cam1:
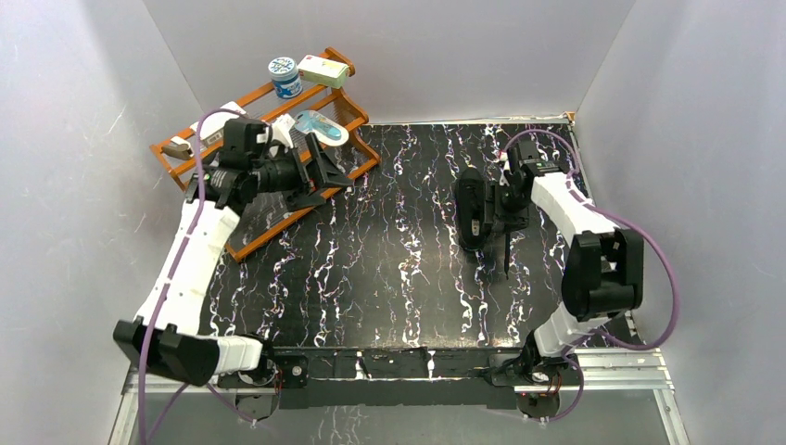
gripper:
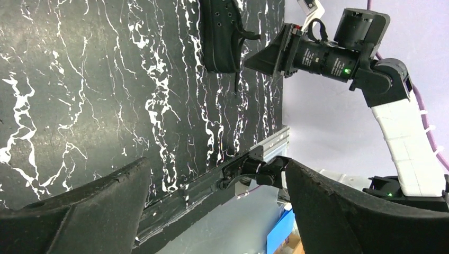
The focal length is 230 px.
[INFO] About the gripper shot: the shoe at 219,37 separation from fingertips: 40 centimeters
